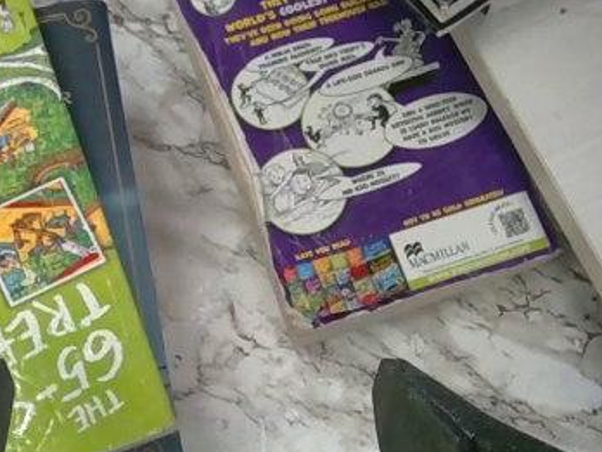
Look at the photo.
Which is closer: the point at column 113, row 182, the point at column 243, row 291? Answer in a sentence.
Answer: It looks like the point at column 113, row 182 is nearer.
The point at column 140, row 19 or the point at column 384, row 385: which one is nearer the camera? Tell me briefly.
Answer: The point at column 384, row 385.
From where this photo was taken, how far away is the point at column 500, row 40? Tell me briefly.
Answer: About 33.5cm.
